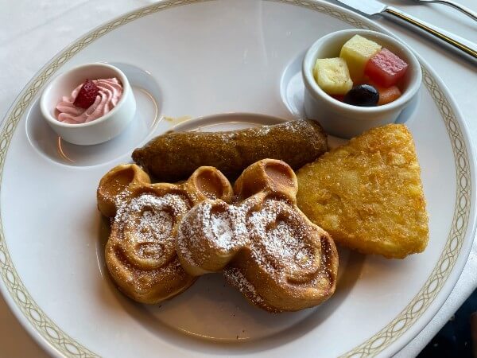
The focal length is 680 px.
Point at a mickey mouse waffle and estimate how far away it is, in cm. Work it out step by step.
Position in the image: (262, 242)
Edge pixels: (200, 204), (334, 288)
Size in the image = √((334 - 200)² + (288 - 204)²) = 158 px
Physical size ≈ 8.3 cm
Distance from the camera = focal length · physical size / size in the image = 680 · 8.3 / 158 = 35.7 cm
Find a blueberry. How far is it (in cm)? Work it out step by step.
Position in the image: (362, 95)
Edge pixels: (344, 97), (378, 95)
Size in the image = √((378 - 344)² + (97 - 95)²) = 34 px
Physical size ≈ 2.1 cm
Distance from the camera = focal length · physical size / size in the image = 680 · 2.1 / 34 = 42.0 cm
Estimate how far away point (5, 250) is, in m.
0.39
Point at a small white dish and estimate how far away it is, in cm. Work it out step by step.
Position in the image: (347, 112)
Edge pixels: (305, 104), (420, 66)
Size in the image = √((420 - 305)² + (104 - 66)²) = 121 px
Physical size ≈ 7.5 cm
Distance from the camera = focal length · physical size / size in the image = 680 · 7.5 / 121 = 42.1 cm
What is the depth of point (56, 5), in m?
0.56
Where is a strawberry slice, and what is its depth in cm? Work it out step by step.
Position in the image: (87, 95)
Edge pixels: (79, 107), (93, 83)
Size in the image = √((93 - 79)² + (107 - 83)²) = 28 px
Physical size ≈ 1.8 cm
Distance from the camera = focal length · physical size / size in the image = 680 · 1.8 / 28 = 43.7 cm
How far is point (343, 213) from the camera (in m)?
0.39
